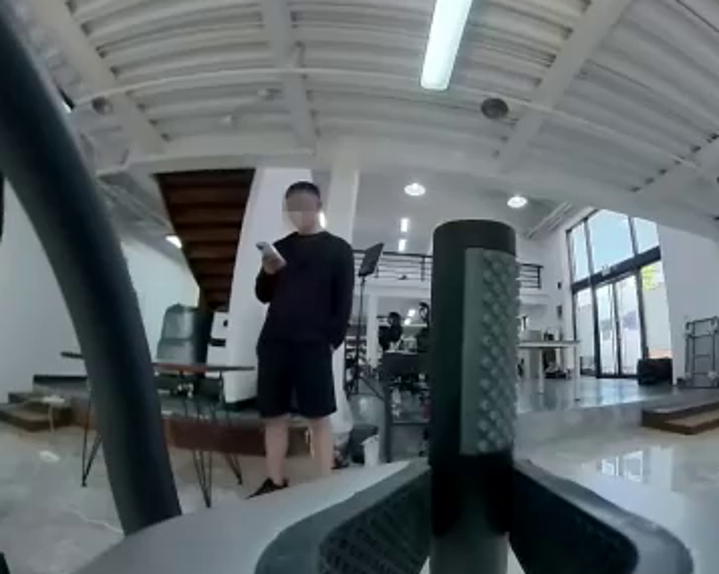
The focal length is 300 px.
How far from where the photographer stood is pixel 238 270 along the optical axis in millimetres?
2932

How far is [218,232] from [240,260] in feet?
4.787

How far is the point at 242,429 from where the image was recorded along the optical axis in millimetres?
2454

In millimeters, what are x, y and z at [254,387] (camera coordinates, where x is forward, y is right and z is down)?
(3043, -1070, 965)

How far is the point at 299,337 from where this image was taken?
153.8 centimetres

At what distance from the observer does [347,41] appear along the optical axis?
1.980 meters

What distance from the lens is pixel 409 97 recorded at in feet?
7.908

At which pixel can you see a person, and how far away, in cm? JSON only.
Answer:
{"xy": [301, 333], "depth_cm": 154.1}

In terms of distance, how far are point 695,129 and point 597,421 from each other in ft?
10.448

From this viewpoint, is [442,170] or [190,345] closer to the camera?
[442,170]

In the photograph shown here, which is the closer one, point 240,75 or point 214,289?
point 240,75

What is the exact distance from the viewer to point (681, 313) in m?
3.126

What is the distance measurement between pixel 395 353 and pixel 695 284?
16.586ft

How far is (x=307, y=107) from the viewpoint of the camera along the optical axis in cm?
258.2

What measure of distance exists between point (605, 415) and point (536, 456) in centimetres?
116.0

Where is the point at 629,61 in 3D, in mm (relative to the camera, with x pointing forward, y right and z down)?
(1364, 1764, -1765)

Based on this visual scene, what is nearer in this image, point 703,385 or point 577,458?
point 577,458

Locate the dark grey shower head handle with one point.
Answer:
(472, 403)

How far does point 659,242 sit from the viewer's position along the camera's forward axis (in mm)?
3666
